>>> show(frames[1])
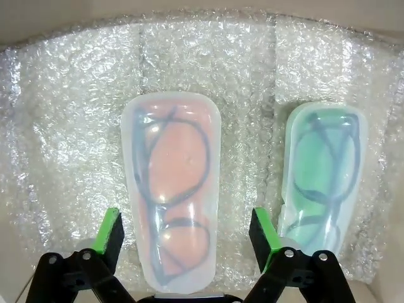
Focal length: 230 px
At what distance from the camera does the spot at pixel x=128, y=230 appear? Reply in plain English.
Estimated at 0.184 m.
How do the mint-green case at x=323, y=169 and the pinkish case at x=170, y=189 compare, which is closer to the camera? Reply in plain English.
The mint-green case.
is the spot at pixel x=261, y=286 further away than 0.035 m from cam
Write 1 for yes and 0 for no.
1
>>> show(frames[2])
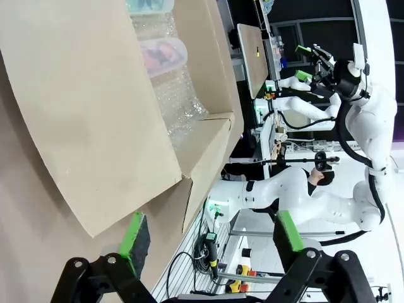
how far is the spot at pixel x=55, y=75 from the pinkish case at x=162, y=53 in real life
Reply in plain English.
0.260 m
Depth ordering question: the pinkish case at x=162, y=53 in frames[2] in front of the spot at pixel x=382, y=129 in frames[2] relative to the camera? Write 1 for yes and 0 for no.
1
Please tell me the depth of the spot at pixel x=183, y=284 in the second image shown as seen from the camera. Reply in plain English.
The camera is 0.709 m from the spot at pixel x=183, y=284 in the second image shown.
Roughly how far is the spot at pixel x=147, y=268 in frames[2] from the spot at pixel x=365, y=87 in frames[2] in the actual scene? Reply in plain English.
The distance is about 0.623 m.
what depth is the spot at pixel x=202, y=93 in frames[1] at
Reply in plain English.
It's 0.151 m away.
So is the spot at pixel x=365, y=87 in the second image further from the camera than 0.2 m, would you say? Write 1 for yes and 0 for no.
1
